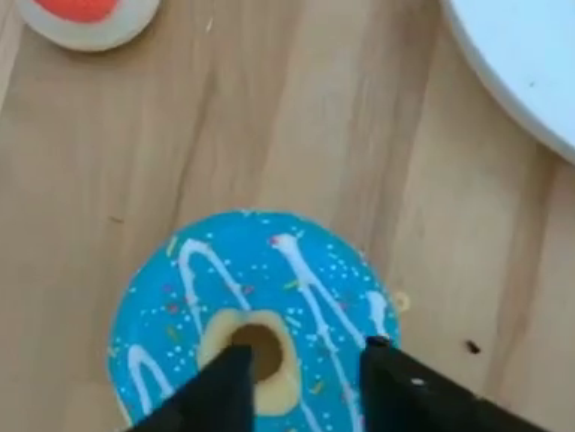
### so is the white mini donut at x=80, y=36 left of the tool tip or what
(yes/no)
Yes.

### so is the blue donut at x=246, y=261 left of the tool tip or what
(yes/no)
Yes.

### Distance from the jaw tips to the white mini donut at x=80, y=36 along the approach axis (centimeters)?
7.5 centimetres.

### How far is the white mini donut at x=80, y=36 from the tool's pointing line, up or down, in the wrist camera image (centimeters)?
Up by 7.2 centimetres.

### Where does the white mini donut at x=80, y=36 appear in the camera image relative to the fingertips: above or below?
Above.

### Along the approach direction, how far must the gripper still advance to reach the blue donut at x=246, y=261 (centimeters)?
2.8 centimetres.

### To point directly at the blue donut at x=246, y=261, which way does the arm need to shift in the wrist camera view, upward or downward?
Up.

